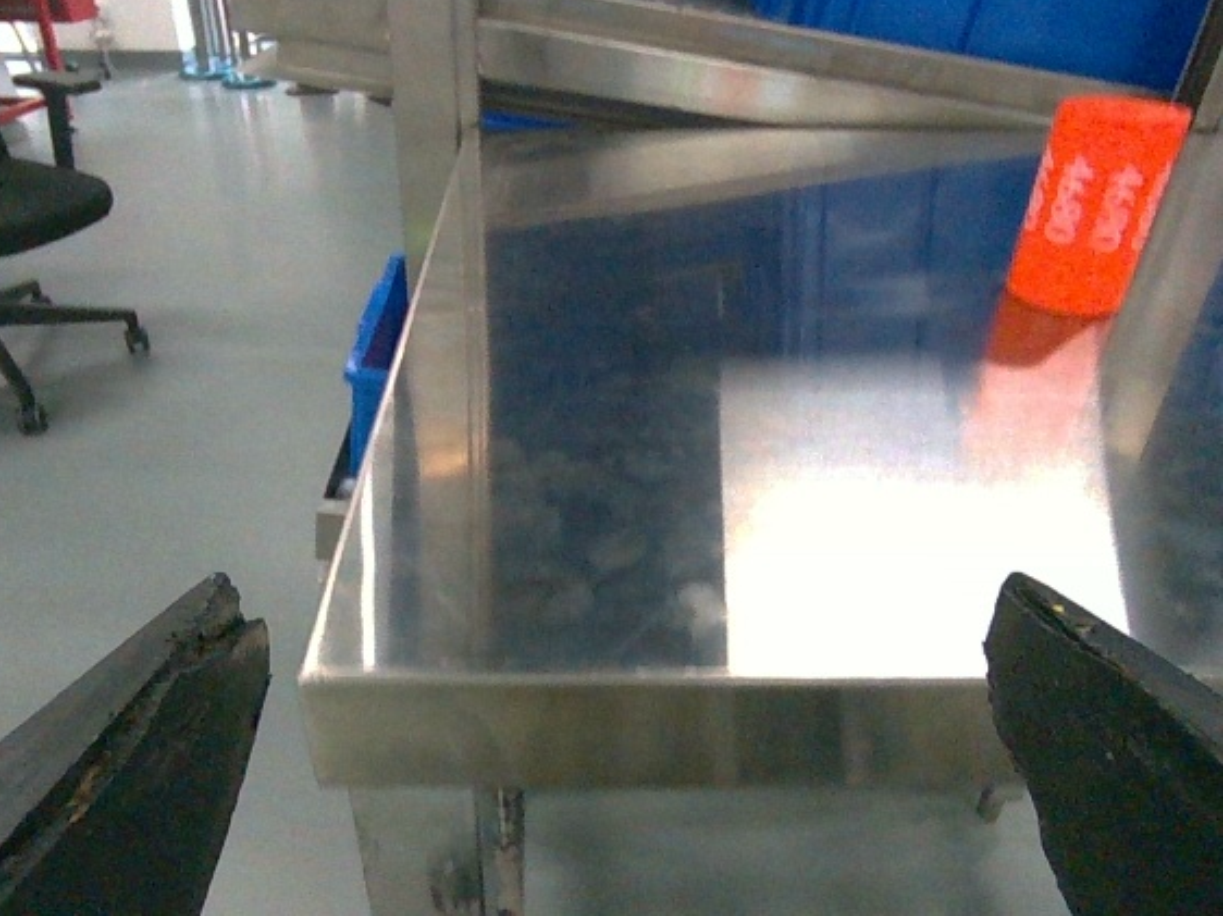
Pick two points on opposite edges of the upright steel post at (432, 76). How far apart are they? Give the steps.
Real span ≈ 6.4 cm
Edge pixels: (393, 79), (477, 74)
Span in pixels = √((477 - 393)² + (79 - 74)²) = 84 px
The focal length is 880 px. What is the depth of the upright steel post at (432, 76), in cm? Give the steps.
Distance from the camera = focal length × real span / span in pixels = 880 × 6.4 / 84 = 67.0 cm
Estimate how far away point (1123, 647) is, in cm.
8.2
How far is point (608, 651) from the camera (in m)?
0.224
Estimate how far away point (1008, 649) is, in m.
0.095
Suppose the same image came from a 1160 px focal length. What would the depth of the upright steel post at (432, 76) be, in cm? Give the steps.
Distance from the camera = focal length × real span / span in pixels = 1160 × 6.4 / 84 = 88.4 cm
